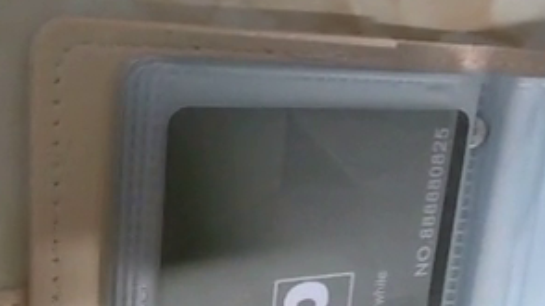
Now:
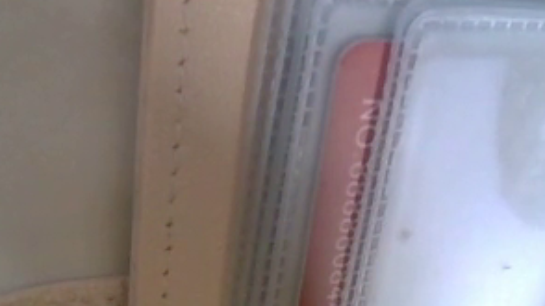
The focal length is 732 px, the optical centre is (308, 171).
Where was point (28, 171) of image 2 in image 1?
out of view
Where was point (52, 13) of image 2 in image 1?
out of view
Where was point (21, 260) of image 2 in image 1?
out of view
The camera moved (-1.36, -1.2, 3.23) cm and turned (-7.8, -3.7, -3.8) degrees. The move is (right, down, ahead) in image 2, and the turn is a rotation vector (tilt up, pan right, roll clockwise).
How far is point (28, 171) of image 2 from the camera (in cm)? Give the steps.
Same point in image 1: out of view, so can't triangulate
Depth by eye ≈ 7.4 cm
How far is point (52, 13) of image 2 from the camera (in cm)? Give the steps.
Same point in image 1: out of view, so can't triangulate
Depth by eye ≈ 6.8 cm
